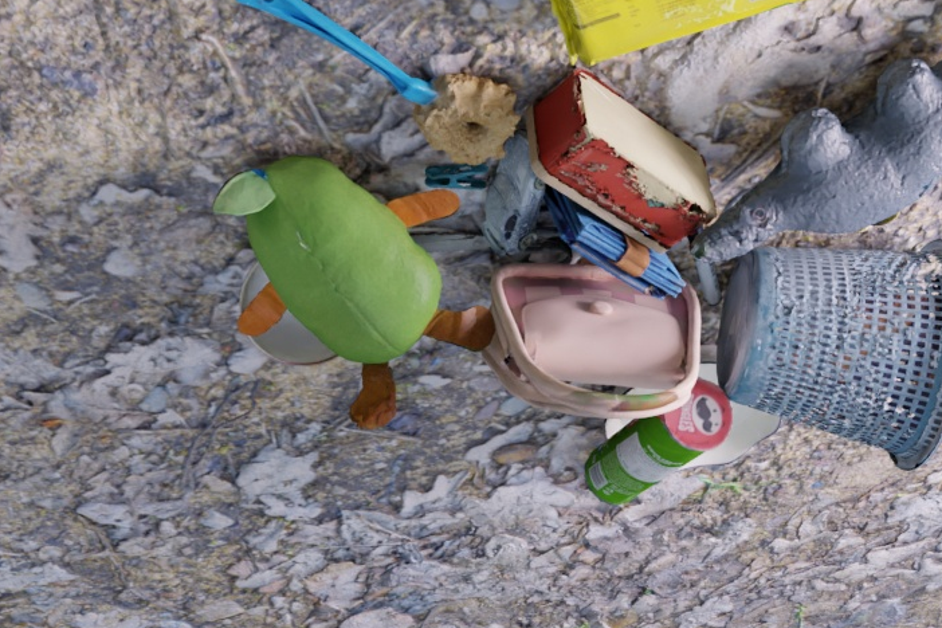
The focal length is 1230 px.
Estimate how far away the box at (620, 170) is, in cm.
103.6
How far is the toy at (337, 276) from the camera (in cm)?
104.2
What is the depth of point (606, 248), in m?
1.070
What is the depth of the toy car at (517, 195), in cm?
106.5
